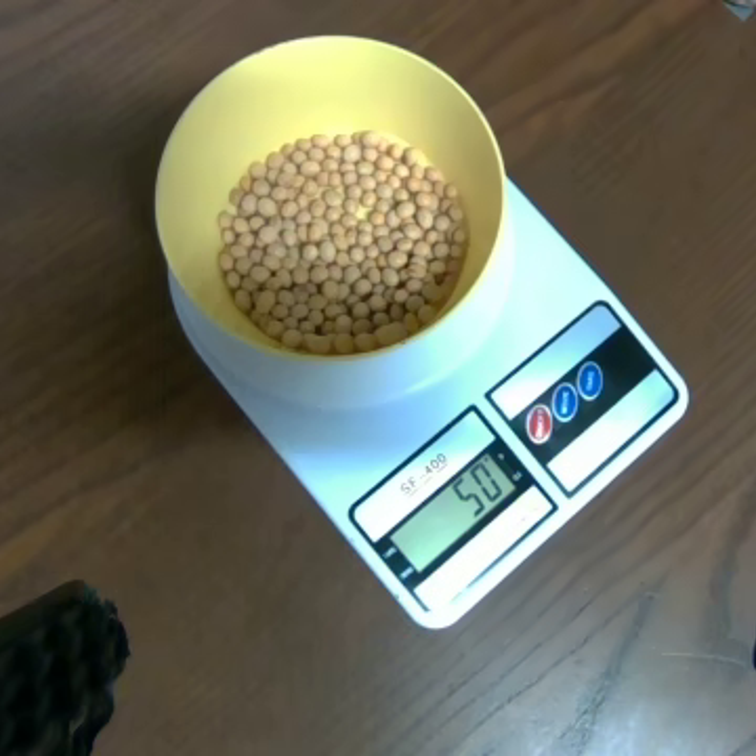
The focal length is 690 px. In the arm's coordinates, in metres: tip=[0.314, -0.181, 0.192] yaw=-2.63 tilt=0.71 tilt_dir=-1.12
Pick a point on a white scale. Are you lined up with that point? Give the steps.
White scale: pixel (448, 473)
Going straight down, the gripper lands at: (413, 577)
Gap right in the image ≈ 0.013 m
Gap up in the image ≈ 0.041 m
Image right, in the arm's axes = (cos(yaw), sin(yaw)) = (cos(-2.63), sin(-2.63)) = (-0.872, -0.490)
Image up, in the arm's axes = (-sin(yaw), cos(yaw)) = (0.490, -0.872)
Move = gap right * image right + gap up * image up = 0.013 * (-0.872, -0.490) + 0.041 * (0.490, -0.872) = (0.009, -0.042) m
New position = tip + move = (0.314, -0.181) + (0.009, -0.042) = (0.323, -0.223) m
Length of the move = sqrt(0.009^2 + (-0.042)^2) = 0.043 m
Lined up (within 0.02 m)? 0.043 >= 0.02, so no
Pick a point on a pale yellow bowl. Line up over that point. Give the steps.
Pale yellow bowl: pixel (322, 85)
Going straight down, the gripper lands at: (413, 577)
Gap right in the image ≈ -0.040 m
Gap up in the image ≈ 0.182 m
Image right, in the arm's axes = (cos(yaw), sin(yaw)) = (cos(-2.63), sin(-2.63)) = (-0.872, -0.490)
Image up, in the arm's axes = (-sin(yaw), cos(yaw)) = (0.490, -0.872)
Move = gap right * image right + gap up * image up = -0.040 * (-0.872, -0.490) + 0.182 * (0.490, -0.872) = (0.124, -0.139) m
New position = tip + move = (0.314, -0.181) + (0.124, -0.139) = (0.438, -0.320) m
Length of the move = sqrt(0.124^2 + (-0.139)^2) = 0.186 m
Lined up before moving (within 0.02 m)? 0.186 >= 0.02, so no
